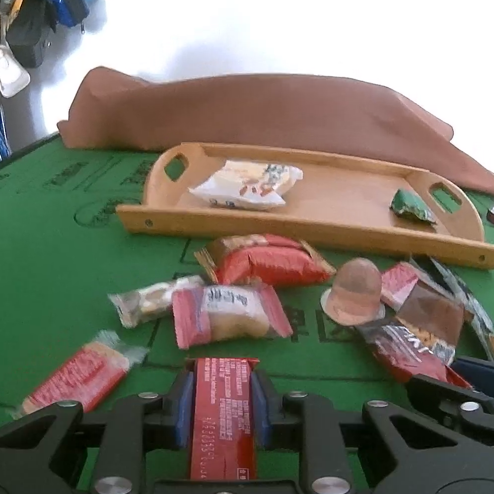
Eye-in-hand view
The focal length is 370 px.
Measured horizontally, which side edge of the photo is a shorter distance from the wooden tray at column 338, row 208: right or left? Answer: right
If you had to point to where the wooden tray at column 338, row 208 is, would you point left or right of centre? Answer: right
